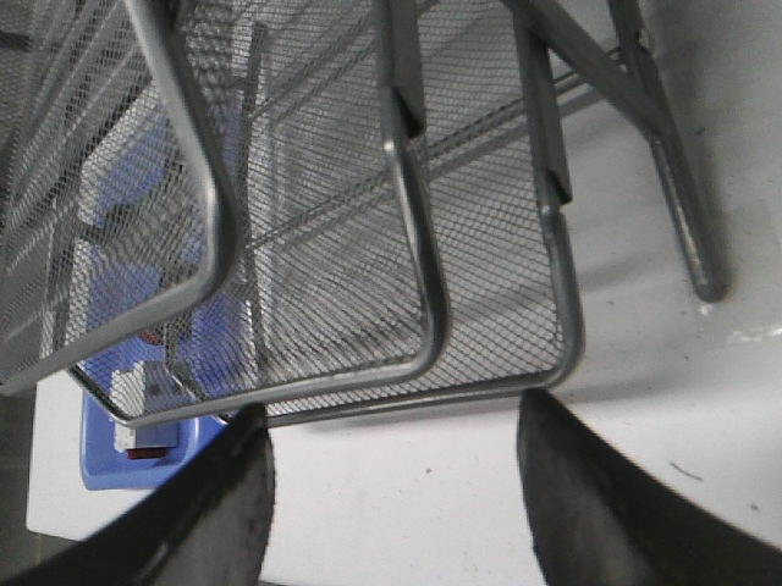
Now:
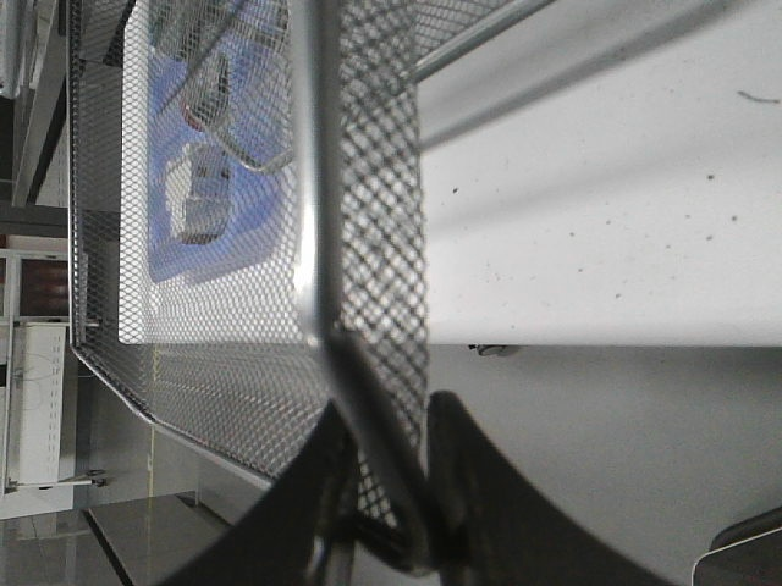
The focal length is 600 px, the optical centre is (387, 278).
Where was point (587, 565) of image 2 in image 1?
on the gripper
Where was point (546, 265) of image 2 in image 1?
[518, 563]
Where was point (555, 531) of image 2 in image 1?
on the gripper
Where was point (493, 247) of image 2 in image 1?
[466, 533]
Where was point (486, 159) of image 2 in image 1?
[455, 448]
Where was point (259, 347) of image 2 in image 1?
out of view
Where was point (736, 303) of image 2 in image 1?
out of view
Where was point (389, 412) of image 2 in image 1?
on the gripper
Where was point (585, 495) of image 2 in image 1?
out of view
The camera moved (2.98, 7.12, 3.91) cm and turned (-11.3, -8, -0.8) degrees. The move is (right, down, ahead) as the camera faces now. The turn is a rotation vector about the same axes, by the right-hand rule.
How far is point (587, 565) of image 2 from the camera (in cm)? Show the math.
Same point in image 1: it moves with the camera, so can't triangulate
Depth by eye ~ 6.1 cm
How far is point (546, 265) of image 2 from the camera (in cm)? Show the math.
Same point in image 1: (518, 563)
Lens distortion: small
Corrected for the turn = (518, 563) rotated by (11.3, 8, 0.8) degrees = (593, 439)
Shift in y = 439 - 265 = 174 px
Pixels from centre = 439 - 278 = 161 px
Depth = (focal length * move down - pixels from centre * move ahead) / shift = (600 * 7.12 - 161 * 3.91) / 174 = (4272 - 629.51) / 174 = 3642.49 / 174 = 20.9 cm
